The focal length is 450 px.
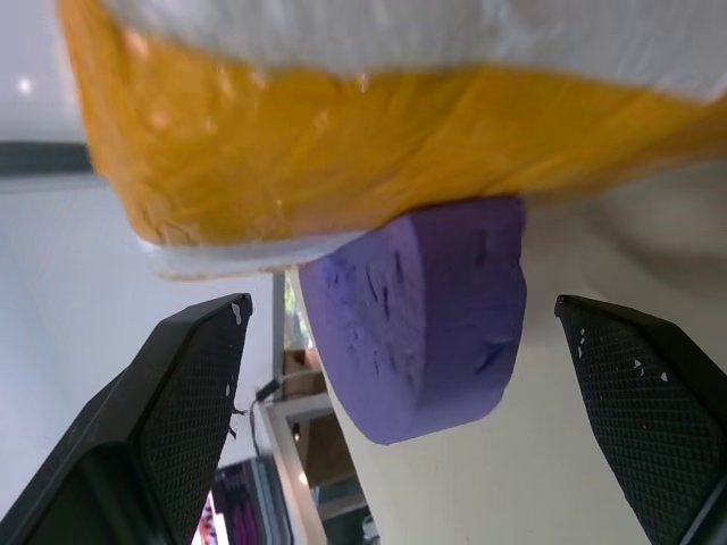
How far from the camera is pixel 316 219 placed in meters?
0.07

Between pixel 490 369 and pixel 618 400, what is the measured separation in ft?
0.08

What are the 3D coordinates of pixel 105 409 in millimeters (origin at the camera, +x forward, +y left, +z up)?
(60, 35, -18)

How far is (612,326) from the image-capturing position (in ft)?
0.27

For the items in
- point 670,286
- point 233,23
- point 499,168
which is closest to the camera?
point 233,23

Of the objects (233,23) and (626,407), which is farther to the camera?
(626,407)

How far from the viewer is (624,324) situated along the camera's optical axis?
7.9 cm

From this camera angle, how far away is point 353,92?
0.179 feet

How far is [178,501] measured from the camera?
0.07 meters

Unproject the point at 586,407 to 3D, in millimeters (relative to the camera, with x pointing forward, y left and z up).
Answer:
(91, -46, -27)

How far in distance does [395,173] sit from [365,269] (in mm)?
35

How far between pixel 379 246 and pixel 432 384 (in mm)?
29

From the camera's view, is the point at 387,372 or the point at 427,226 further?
the point at 387,372

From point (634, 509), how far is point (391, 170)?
0.07 m

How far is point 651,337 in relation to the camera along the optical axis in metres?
0.07

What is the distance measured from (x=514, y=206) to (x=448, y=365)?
0.03 metres

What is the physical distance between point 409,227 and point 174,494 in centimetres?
5.3

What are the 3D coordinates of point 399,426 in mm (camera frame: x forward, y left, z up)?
(101, -8, -34)

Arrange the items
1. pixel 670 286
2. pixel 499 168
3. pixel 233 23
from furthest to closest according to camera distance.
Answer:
pixel 670 286 > pixel 499 168 > pixel 233 23

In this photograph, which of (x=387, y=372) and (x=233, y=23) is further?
(x=387, y=372)

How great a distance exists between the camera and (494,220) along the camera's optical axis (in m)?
0.08

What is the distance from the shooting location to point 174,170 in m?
0.06

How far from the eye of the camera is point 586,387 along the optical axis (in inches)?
3.56
